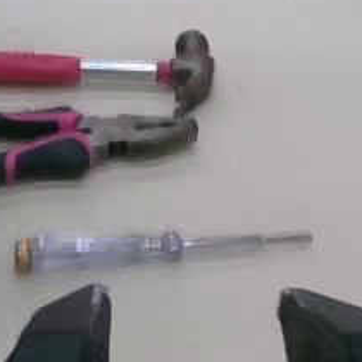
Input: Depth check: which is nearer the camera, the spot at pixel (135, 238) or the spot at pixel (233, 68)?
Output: the spot at pixel (135, 238)
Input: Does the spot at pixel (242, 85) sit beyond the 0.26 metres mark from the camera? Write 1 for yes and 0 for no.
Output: 1
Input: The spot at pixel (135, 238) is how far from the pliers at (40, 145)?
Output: 0.069 metres
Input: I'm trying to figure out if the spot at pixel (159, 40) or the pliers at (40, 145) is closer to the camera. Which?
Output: the pliers at (40, 145)
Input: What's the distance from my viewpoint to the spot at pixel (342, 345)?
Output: 0.075 metres
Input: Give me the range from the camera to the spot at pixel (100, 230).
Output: 0.296 metres
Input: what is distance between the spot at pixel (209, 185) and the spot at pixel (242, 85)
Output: 0.098 metres
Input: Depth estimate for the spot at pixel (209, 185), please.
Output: 0.327 metres
